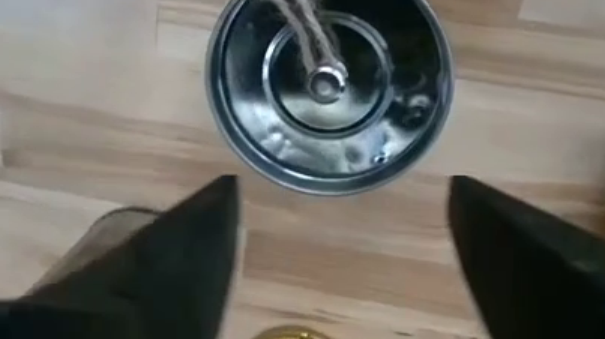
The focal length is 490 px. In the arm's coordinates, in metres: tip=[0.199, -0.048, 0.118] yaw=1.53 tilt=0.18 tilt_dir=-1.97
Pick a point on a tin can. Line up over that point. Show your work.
Tin can: at (328, 78)
Going straight down, the gripper lands at: (366, 125)
Error right in the picture ~ -0.012 m
Error up in the picture ~ 0.017 m
Picture right, in the arm's axes = (cos(yaw), sin(yaw)) = (cos(1.53), sin(1.53)) = (0.041, 0.999)
Picture up, in the arm's axes = (-sin(yaw), cos(yaw)) = (-0.999, 0.041)
Move = error right * picture right + error up * picture up = -0.012 * (0.041, 0.999) + 0.017 * (-0.999, 0.041) = (-0.017, -0.011) m
Target = tip + move = (0.199, -0.048) + (-0.017, -0.011) = (0.182, -0.059) m
Length of the move = sqrt((-0.017)**2 + (-0.011)**2) = 0.02025 m
Already lined up (within 0.02 m)? 0.02025 >= 0.02, so no
